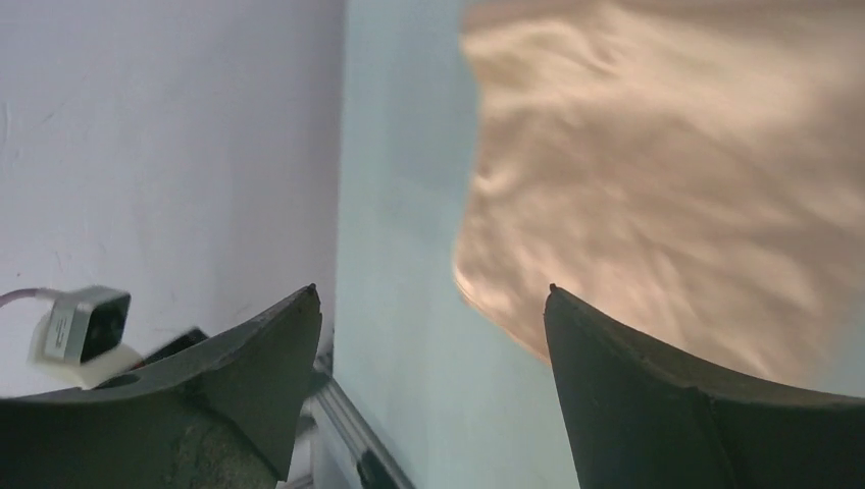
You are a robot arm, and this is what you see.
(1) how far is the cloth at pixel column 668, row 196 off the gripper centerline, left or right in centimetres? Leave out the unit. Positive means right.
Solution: 13.0
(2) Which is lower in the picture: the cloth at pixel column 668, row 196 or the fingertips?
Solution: the fingertips
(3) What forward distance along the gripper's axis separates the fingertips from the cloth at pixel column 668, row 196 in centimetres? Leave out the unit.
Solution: 9.2
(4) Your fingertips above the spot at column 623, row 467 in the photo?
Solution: yes
